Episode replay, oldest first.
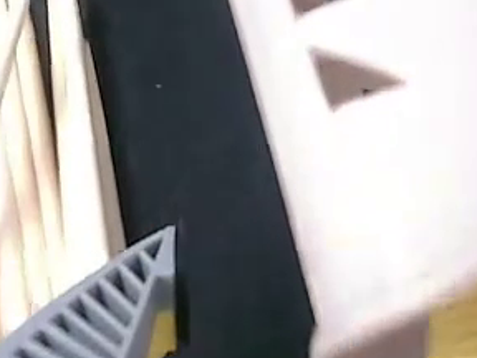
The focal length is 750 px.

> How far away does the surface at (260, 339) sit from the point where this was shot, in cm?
15.8 cm.
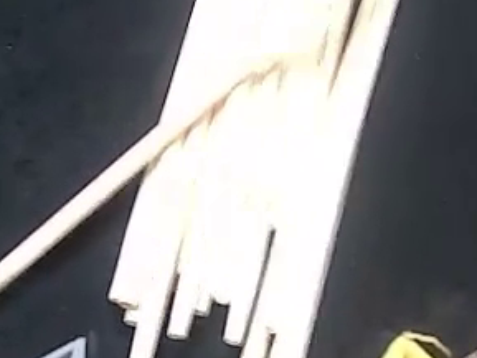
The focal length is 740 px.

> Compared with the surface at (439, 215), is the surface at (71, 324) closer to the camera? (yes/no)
Yes.
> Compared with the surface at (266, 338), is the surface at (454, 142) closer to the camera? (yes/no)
No.
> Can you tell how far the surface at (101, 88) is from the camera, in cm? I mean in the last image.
23.7 cm.
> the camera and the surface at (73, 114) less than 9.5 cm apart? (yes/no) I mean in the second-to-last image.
No.
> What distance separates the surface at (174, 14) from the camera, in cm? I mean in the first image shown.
20.0 cm.
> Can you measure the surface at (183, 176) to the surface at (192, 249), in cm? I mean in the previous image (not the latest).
1.9 cm.
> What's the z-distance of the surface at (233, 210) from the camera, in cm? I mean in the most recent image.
21.6 cm.
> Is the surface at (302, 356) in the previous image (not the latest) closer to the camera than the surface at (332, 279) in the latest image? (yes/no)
Yes.
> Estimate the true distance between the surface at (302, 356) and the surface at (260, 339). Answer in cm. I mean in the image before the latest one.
0.9 cm.
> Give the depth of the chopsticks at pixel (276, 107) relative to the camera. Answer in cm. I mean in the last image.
23.9 cm.
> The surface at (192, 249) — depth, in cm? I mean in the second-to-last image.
17.0 cm.
